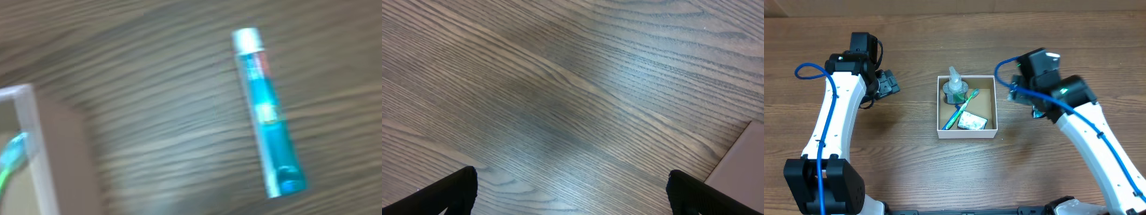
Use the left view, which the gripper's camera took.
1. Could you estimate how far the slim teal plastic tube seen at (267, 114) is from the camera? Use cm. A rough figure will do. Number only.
29
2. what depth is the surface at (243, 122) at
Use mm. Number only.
311
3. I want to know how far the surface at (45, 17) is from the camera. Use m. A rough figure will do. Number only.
0.34
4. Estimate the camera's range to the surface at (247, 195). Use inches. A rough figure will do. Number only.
12
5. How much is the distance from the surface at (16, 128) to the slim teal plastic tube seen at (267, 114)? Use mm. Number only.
214
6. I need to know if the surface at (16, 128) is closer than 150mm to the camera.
no
